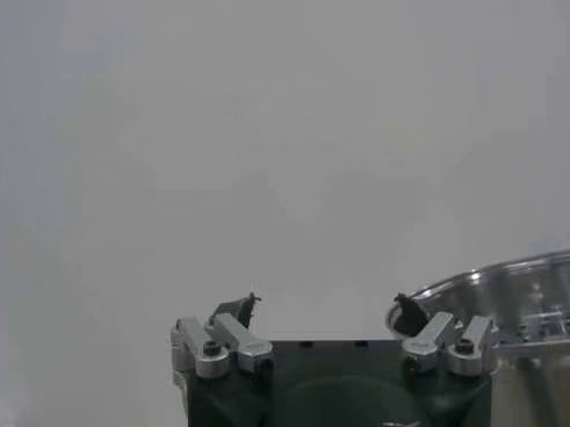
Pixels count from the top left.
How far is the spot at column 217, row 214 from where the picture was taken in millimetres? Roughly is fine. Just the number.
635

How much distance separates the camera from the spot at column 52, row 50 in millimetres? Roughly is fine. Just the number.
588

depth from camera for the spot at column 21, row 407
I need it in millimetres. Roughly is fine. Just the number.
625

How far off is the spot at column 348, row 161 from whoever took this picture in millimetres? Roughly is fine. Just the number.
656

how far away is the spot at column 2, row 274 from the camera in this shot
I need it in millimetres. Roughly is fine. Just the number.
608

